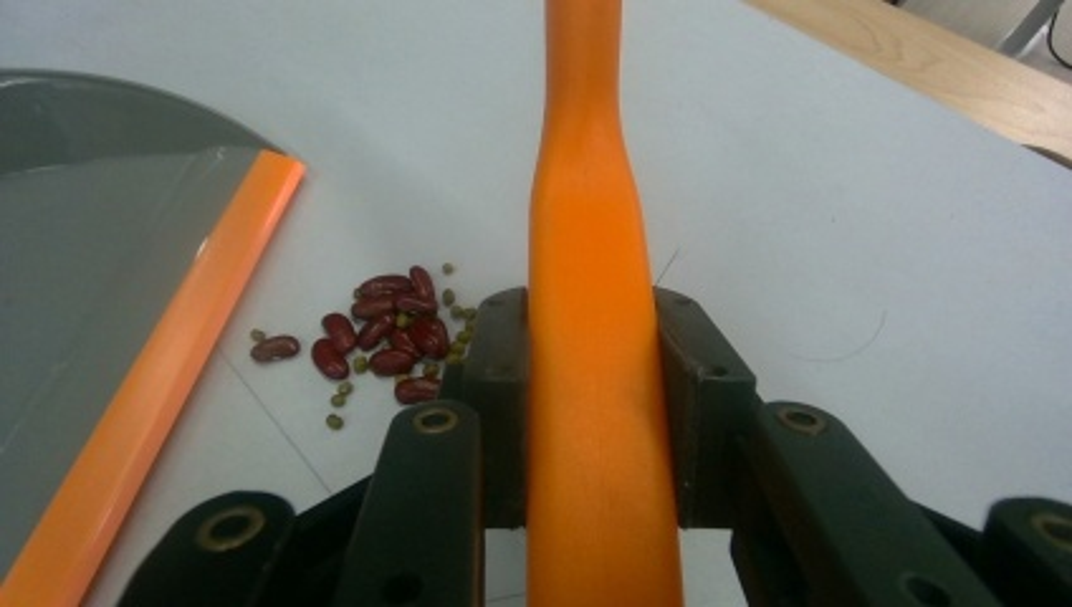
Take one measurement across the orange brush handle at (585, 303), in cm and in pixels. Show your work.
Real size ≈ 2.1 cm
Edges: (529, 306), (653, 301)
Size in pixels = sqrt((653 - 529)^2 + (306 - 301)^2) = 124 px
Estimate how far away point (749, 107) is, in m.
0.247
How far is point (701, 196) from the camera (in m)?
0.221
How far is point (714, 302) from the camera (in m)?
0.196
